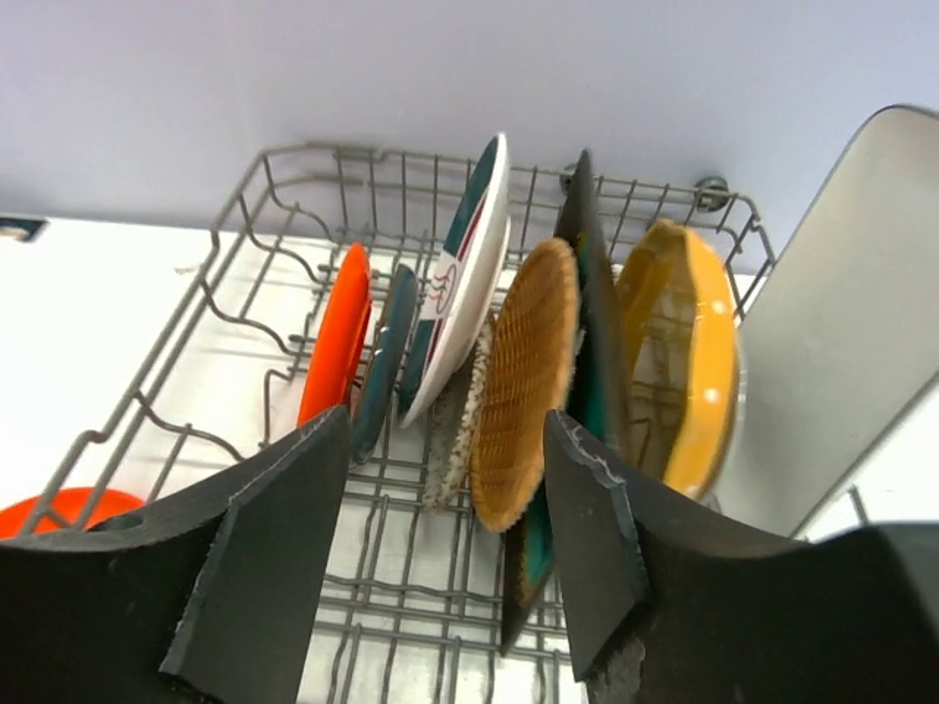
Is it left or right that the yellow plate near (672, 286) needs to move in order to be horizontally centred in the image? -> Left.
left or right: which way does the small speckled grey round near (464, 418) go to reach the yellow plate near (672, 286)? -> Right.
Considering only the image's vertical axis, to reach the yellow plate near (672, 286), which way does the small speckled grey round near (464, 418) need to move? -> Up.
